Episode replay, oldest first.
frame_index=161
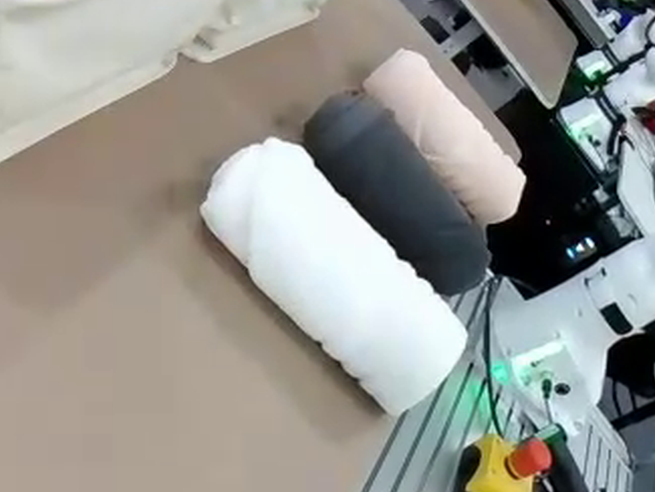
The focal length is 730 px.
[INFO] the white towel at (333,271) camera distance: 48.1 cm
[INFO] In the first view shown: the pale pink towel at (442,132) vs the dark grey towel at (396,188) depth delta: 15.3 cm
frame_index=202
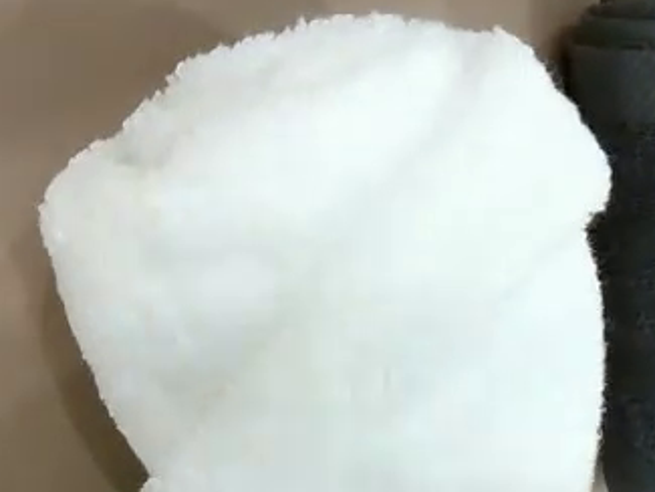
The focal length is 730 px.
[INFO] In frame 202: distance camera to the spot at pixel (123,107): 13.0 cm
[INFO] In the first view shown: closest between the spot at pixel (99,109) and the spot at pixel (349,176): the spot at pixel (99,109)
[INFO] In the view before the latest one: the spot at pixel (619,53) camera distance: 232.1 cm
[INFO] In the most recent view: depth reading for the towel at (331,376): 9.1 cm
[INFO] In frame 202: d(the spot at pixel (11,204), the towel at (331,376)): 6.5 cm
